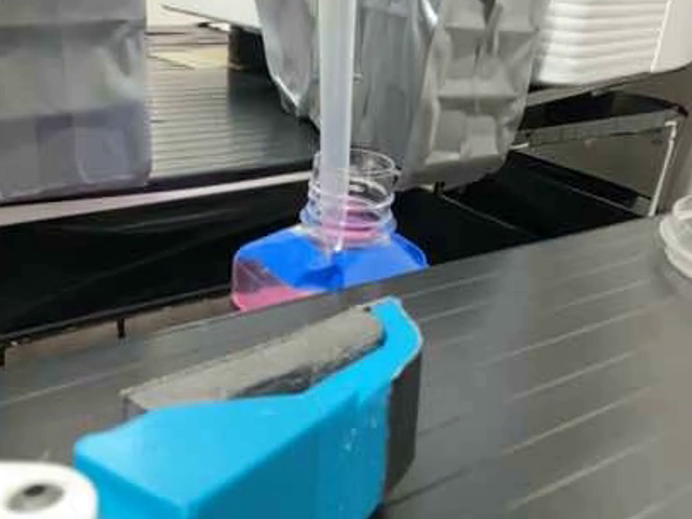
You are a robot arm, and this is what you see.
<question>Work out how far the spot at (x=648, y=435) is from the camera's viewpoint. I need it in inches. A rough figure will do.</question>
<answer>8in</answer>
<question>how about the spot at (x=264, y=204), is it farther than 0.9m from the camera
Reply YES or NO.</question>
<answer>NO</answer>
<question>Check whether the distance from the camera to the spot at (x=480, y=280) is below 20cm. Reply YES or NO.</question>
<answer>NO</answer>
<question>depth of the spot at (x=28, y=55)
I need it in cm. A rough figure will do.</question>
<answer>30cm</answer>
